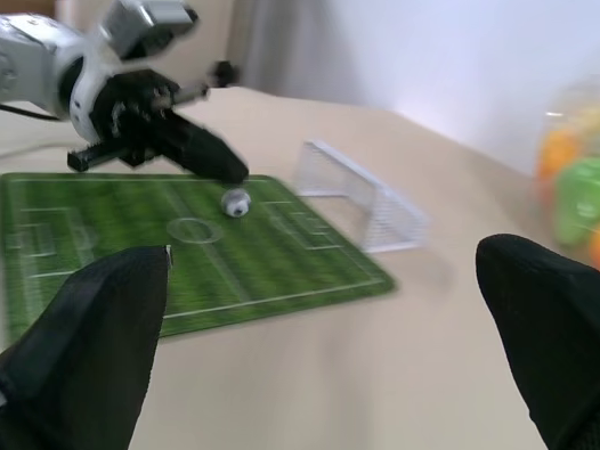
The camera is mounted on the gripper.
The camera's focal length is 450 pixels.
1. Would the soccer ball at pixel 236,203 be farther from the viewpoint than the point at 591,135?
No
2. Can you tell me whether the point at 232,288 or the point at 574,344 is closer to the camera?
point at 574,344
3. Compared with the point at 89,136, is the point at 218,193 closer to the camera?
No
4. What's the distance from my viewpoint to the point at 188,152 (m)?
0.311
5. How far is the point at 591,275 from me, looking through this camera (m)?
0.071
